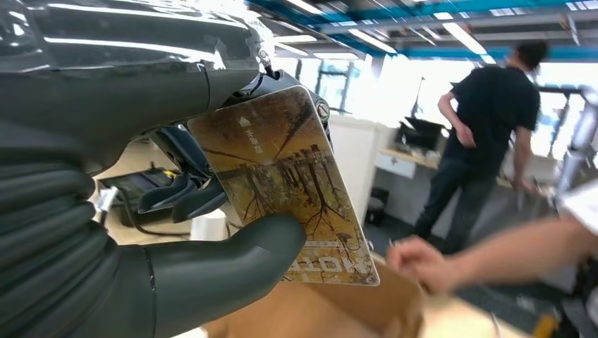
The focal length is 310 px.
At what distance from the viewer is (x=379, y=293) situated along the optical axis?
0.26 metres

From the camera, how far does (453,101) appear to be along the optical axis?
1.95 m
